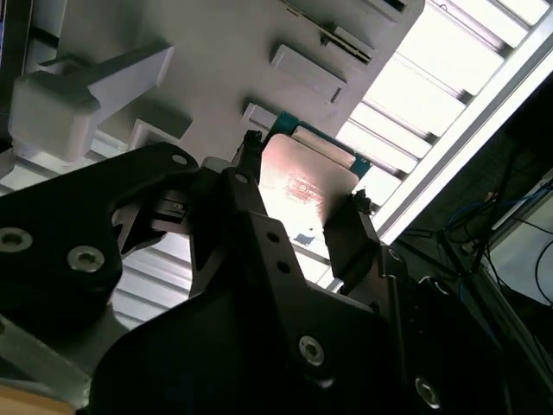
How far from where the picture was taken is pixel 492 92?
0.877 feet

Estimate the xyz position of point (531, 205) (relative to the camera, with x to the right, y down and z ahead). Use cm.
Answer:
(85.1, -0.2, 112.3)

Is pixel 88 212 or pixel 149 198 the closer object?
pixel 88 212

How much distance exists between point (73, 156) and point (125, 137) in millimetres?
153

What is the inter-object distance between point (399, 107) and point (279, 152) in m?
0.18

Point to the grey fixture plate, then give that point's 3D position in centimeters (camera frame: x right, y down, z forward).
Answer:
(217,52), at (-4.2, -11.3, 25.2)

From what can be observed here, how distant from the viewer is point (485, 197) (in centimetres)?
127.4

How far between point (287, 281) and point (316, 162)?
7.4 centimetres

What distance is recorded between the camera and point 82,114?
137 millimetres

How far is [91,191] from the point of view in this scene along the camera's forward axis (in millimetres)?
79

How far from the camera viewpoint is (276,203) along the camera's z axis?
15.0cm

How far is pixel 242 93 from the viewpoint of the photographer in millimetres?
268

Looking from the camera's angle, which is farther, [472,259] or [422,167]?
[472,259]

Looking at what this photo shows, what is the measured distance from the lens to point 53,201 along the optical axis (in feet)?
0.24

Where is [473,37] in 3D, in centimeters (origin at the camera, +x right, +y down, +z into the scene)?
(14.5, -12.3, 24.7)

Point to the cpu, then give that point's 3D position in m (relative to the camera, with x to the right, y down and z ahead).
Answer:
(302, 177), at (0.012, -0.012, 0.143)

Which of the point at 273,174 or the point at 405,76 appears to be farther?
the point at 405,76

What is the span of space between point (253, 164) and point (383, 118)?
0.19m

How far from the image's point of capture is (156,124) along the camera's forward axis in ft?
0.82
